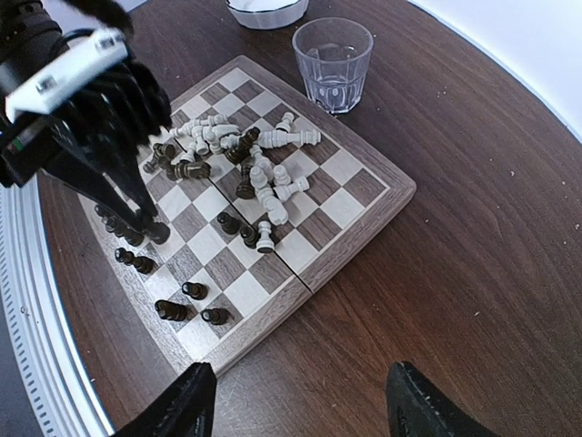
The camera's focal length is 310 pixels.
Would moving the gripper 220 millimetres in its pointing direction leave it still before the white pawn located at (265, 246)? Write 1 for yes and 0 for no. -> 0
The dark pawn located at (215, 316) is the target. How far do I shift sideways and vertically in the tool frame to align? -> left: 68 millimetres, down: 84 millimetres
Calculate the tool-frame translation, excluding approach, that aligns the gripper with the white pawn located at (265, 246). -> left: 27 millimetres, down: 40 millimetres
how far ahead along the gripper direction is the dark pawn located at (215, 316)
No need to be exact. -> 123 millimetres
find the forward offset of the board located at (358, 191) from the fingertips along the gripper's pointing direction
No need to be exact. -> 209 millimetres
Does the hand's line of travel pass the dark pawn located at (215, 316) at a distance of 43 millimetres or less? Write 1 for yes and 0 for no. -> 0
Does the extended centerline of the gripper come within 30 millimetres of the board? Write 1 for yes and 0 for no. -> 0
